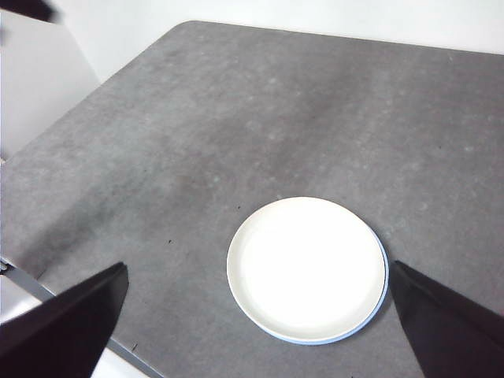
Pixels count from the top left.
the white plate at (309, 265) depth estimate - 48.6 cm
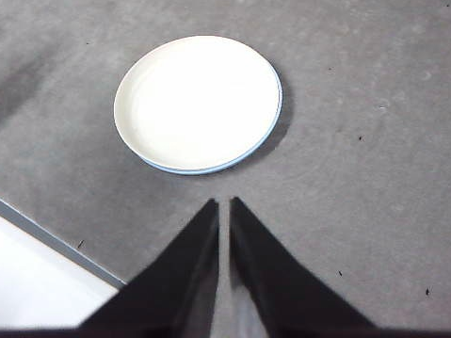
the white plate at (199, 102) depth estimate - 53.5 cm
